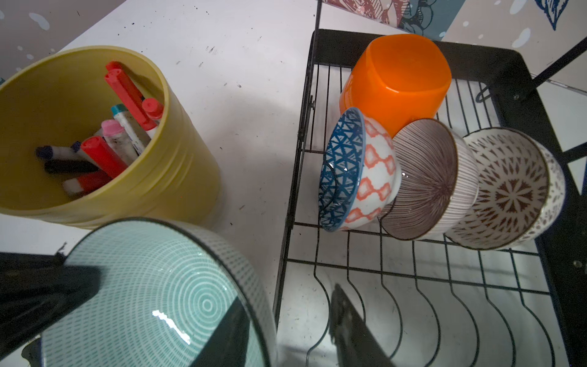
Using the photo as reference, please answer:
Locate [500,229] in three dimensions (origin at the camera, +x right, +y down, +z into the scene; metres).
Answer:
(0.198, 0.044, 0.196)

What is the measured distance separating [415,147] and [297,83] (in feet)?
0.677

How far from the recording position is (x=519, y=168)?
0.633 ft

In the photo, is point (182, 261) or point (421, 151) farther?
point (421, 151)

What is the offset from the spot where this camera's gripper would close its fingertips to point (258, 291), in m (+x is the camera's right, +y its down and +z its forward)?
(-0.012, -0.009, -0.011)

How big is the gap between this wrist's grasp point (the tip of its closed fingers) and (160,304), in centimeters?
8.4

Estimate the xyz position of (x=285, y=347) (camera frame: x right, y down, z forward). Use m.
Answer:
(-0.007, 0.160, 0.211)

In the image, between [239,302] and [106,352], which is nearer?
[239,302]

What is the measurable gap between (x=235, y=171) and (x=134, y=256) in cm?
17.8

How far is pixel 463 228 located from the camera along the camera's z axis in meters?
0.227

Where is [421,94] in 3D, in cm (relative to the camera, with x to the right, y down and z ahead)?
(13.0, -8.1, 20.7)

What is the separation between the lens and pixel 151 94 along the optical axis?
0.173 meters

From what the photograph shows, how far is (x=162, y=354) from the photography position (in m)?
0.115

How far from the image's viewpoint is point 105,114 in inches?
7.29

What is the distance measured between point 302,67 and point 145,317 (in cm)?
36.4

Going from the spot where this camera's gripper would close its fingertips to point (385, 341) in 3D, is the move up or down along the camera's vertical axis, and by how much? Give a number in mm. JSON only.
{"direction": "down", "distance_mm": 103}

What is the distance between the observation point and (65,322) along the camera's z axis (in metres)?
0.097

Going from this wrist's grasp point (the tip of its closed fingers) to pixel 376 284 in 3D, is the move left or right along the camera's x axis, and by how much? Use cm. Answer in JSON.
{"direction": "right", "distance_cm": 9.4}

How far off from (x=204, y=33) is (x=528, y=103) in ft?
1.652

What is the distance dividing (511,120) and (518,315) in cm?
22.2

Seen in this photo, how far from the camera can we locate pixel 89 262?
10.1cm

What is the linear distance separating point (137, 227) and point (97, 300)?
48 millimetres

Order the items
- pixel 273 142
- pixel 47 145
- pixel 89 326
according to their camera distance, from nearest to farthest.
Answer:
pixel 89 326, pixel 47 145, pixel 273 142

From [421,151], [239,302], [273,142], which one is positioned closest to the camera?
[239,302]

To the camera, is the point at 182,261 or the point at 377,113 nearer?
the point at 182,261

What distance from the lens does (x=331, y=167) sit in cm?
21.1

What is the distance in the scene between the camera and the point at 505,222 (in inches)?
7.73
